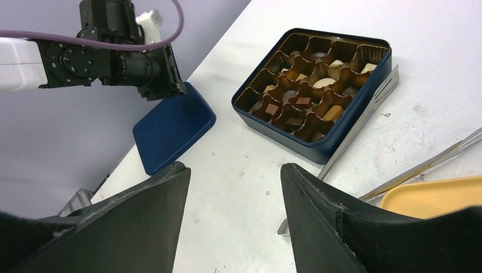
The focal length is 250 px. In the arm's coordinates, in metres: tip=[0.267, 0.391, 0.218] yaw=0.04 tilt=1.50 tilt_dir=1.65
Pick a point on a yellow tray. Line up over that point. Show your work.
Yellow tray: at (424, 200)
Going straight down, the gripper lands at: (316, 238)
Gap right in the picture ≈ 0.123 m
Gap up in the picture ≈ 0.025 m
Picture right, in the arm's axes = (cos(yaw), sin(yaw)) = (cos(0.04), sin(0.04)) = (0.999, 0.040)
Picture up, in the arm's axes = (-sin(yaw), cos(yaw)) = (-0.040, 0.999)
Move = gap right × picture right + gap up × picture up = 0.123 × (0.999, 0.040) + 0.025 × (-0.040, 0.999) = (0.122, 0.030) m
Target = tip + move = (0.267, 0.391) + (0.122, 0.030) = (0.389, 0.421) m
Length of the move = √(0.122² + 0.030²) = 0.126 m
Lined up before moving (within 0.02 m)? 0.126 ≥ 0.02, so no
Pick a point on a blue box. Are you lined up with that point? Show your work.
Blue box: at (358, 50)
Going straight down, the gripper lands at: (316, 238)
Gap right in the picture ≈ 0.118 m
Gap up in the picture ≈ 0.237 m
Picture right, in the arm's axes = (cos(yaw), sin(yaw)) = (cos(0.04), sin(0.04)) = (0.999, 0.040)
Picture up, in the arm's axes = (-sin(yaw), cos(yaw)) = (-0.040, 0.999)
Move = gap right × picture right + gap up × picture up = 0.118 × (0.999, 0.040) + 0.237 × (-0.040, 0.999) = (0.108, 0.241) m
Target = tip + move = (0.267, 0.391) + (0.108, 0.241) = (0.375, 0.632) m
Length of the move = √(0.108² + 0.241²) = 0.264 m
Lined up (within 0.02 m)? 0.264 ≥ 0.02, so no
